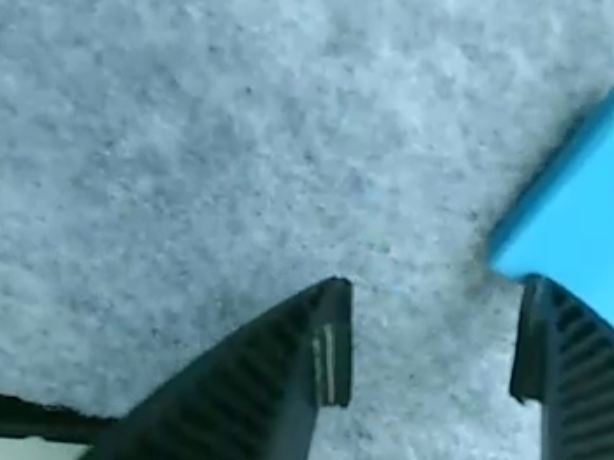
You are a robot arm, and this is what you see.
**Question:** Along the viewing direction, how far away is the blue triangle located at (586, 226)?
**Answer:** 11.5 centimetres, roughly.

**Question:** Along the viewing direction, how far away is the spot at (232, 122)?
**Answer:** 12.2 centimetres, roughly.

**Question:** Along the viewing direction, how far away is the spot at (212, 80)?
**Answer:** 11.8 centimetres, roughly.

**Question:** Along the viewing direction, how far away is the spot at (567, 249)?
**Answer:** 11.8 centimetres, roughly.

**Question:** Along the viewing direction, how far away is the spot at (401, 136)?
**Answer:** 11.8 centimetres, roughly.

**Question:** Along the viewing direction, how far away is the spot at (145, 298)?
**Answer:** 14.6 centimetres, roughly.

